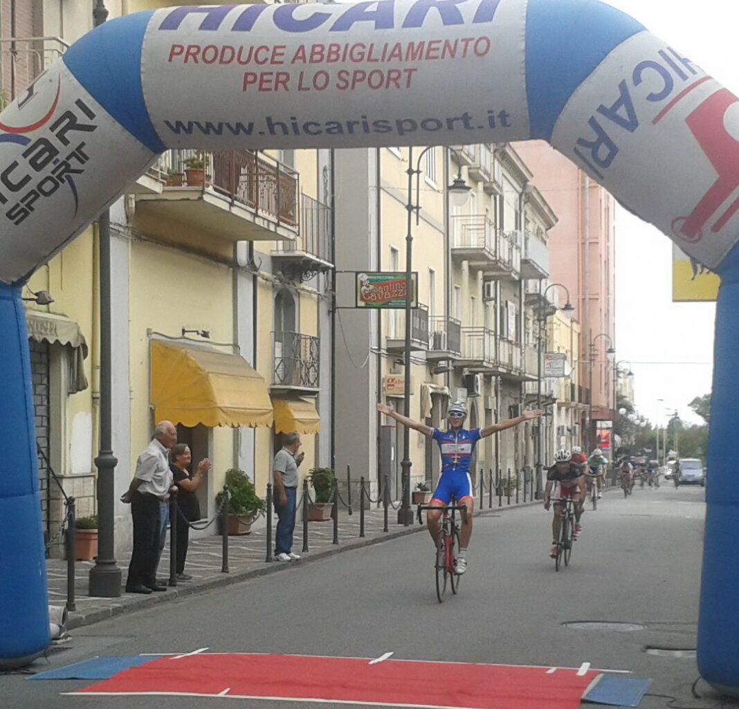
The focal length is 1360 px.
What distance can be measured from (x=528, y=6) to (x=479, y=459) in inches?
1614

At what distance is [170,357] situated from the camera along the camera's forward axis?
21281 mm

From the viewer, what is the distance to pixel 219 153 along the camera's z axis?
22.0 m

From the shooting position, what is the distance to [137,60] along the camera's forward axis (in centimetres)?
945

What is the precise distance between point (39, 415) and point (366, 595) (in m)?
5.80

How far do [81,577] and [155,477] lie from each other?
85.1 inches

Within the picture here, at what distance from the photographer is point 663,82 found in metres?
8.62

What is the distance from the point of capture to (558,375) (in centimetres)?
5497

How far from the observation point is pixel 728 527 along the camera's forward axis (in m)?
8.42

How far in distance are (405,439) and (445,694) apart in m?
19.6

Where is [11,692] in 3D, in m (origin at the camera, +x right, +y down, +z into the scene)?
(-2.32, 2.19, 8.82)

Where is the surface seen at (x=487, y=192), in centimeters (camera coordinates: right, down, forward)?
(443, -608, 5116)

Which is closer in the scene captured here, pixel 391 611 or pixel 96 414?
pixel 391 611

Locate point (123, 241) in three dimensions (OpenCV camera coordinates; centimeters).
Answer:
(-362, -167, 2002)

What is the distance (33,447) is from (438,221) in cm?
3311

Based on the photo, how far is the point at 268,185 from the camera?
24.2 metres

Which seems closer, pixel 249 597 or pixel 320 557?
pixel 249 597

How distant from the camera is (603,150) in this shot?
8922 millimetres

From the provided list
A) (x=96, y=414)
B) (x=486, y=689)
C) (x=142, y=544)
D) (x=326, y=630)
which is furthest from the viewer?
(x=96, y=414)

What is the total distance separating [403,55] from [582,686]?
14.1ft

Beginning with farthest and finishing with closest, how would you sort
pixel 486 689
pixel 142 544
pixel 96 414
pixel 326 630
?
pixel 96 414 > pixel 142 544 > pixel 326 630 > pixel 486 689

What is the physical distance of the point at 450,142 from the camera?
9570 millimetres

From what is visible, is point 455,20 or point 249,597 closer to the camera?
point 455,20
